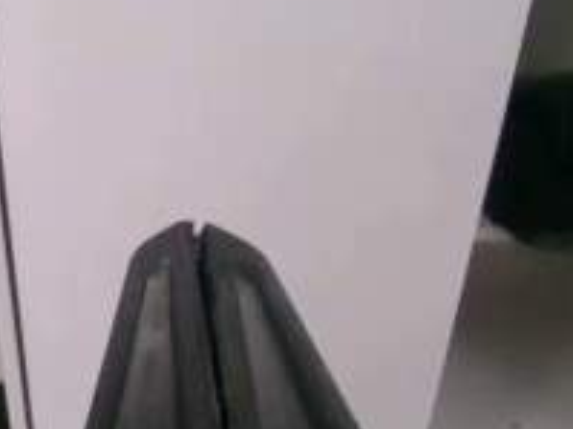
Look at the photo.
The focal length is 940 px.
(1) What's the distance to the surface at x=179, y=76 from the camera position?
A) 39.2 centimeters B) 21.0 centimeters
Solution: A) 39.2 centimeters
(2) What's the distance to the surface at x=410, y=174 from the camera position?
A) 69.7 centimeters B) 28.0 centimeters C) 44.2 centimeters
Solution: C) 44.2 centimeters
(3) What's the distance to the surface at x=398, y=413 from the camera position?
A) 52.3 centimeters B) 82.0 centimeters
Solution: A) 52.3 centimeters
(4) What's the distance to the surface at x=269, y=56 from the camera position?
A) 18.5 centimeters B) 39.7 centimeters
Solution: B) 39.7 centimeters
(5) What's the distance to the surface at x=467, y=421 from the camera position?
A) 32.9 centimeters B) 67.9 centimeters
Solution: B) 67.9 centimeters
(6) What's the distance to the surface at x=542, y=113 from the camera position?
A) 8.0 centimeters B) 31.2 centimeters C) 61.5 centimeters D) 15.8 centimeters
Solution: C) 61.5 centimeters
